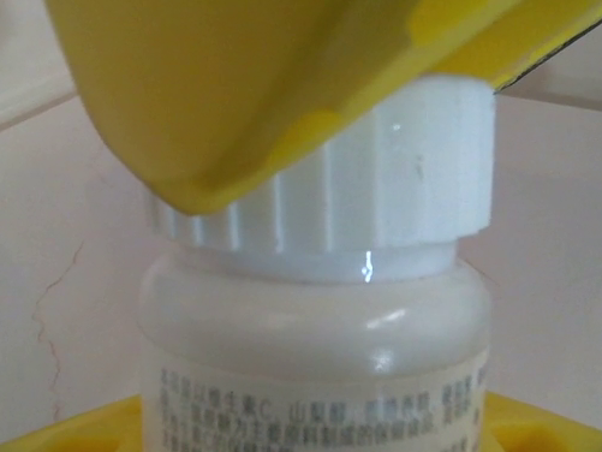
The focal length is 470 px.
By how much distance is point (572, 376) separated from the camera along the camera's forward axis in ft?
0.806

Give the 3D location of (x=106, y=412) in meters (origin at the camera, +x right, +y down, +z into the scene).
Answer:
(-0.030, 0.029, 0.073)

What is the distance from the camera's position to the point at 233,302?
0.165 ft

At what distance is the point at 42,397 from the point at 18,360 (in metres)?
0.032

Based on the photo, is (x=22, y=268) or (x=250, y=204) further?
(x=22, y=268)

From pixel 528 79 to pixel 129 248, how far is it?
497mm

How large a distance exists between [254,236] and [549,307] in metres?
0.285

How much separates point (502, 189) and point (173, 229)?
1.241 ft

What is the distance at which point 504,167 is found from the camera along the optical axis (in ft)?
1.361

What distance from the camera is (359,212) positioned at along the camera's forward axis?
0.160 ft

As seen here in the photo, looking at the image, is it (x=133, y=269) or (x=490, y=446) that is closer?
(x=490, y=446)

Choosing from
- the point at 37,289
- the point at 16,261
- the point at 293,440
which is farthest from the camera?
the point at 16,261

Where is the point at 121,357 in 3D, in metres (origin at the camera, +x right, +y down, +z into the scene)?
(-0.099, 0.072, 0.258)

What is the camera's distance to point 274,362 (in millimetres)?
48

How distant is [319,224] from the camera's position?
1.92 inches

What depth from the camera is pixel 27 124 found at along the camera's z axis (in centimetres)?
48.4

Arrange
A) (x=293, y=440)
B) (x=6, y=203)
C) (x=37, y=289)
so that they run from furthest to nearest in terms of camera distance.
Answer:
(x=6, y=203) → (x=37, y=289) → (x=293, y=440)

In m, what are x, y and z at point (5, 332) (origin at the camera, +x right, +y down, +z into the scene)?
(-0.172, 0.062, 0.271)

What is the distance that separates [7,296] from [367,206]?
315mm

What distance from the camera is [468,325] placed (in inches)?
2.14

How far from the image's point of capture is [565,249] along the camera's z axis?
0.327 m

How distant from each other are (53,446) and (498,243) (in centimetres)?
31.9

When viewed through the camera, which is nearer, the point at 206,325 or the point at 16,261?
the point at 206,325
